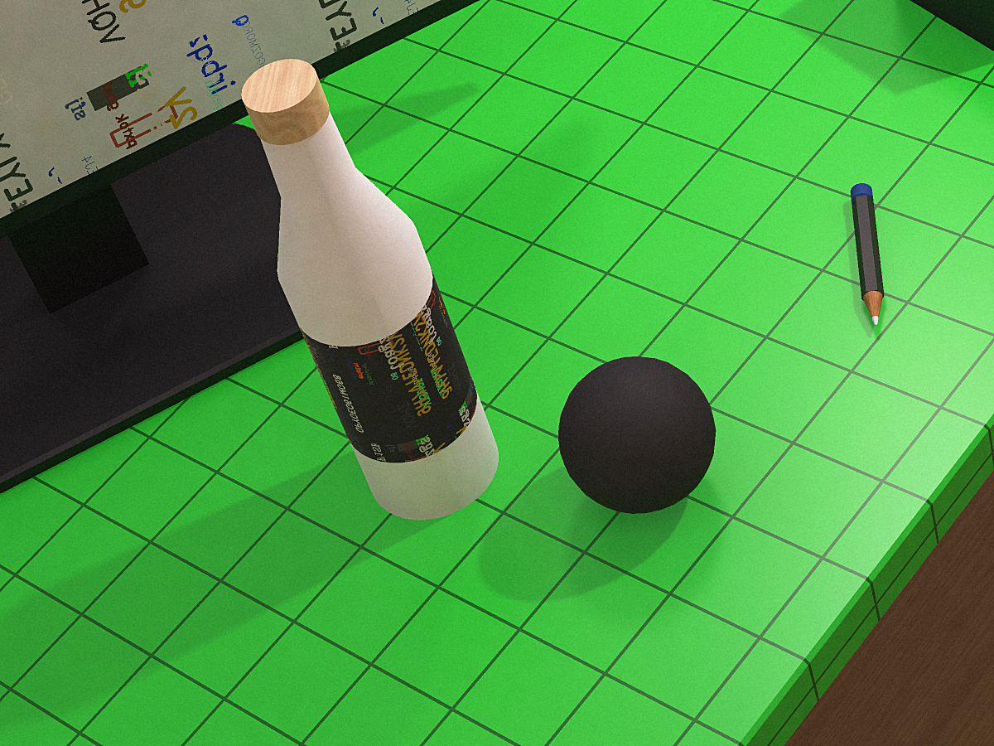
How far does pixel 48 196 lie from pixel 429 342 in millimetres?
246

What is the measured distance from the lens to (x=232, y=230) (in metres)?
1.228

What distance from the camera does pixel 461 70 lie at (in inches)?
50.55

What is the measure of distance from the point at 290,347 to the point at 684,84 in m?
0.241

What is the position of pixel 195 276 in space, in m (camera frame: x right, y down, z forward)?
(-0.149, -0.048, 1.211)

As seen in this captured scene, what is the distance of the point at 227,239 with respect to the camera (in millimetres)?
1224

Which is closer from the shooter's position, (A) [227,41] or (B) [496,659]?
(B) [496,659]

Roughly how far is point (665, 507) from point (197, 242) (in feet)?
1.042

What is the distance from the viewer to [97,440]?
1.160 meters

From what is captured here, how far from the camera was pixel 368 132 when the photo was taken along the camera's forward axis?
4.162 ft

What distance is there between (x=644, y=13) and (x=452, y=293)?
8.15 inches

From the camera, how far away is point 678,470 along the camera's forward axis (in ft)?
3.333

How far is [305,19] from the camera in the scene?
1.162m

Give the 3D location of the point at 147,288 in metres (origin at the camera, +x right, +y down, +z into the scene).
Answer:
(-0.173, -0.042, 1.214)

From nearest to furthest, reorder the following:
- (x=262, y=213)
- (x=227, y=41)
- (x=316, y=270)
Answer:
(x=316, y=270)
(x=227, y=41)
(x=262, y=213)

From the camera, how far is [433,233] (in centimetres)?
120.6

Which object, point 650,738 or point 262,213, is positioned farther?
point 262,213
